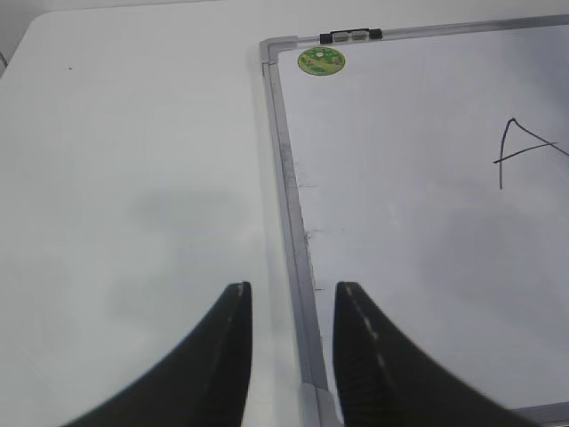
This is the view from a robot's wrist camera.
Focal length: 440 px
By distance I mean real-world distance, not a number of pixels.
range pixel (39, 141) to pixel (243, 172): 20.9 cm
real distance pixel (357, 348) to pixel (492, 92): 44.0 cm
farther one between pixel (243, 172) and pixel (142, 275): pixel (243, 172)
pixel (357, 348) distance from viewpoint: 8.9 cm
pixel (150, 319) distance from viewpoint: 31.6 cm
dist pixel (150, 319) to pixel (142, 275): 3.8 cm
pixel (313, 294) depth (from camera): 32.2 cm
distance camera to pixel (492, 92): 45.5 cm
